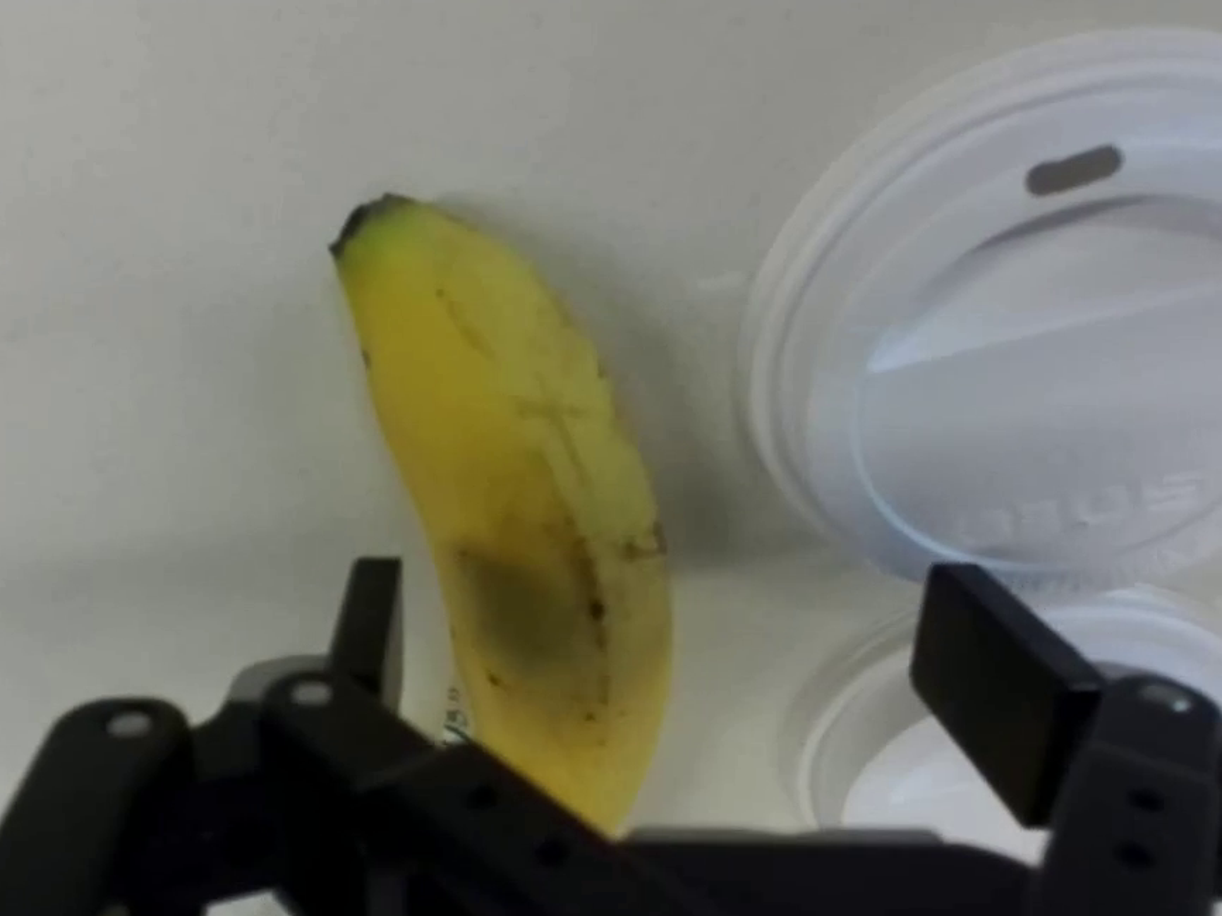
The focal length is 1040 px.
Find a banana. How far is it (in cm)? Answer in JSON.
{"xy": [517, 456], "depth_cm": 15.5}
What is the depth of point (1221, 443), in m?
0.155
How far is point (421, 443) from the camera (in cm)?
16.3
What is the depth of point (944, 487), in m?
0.165
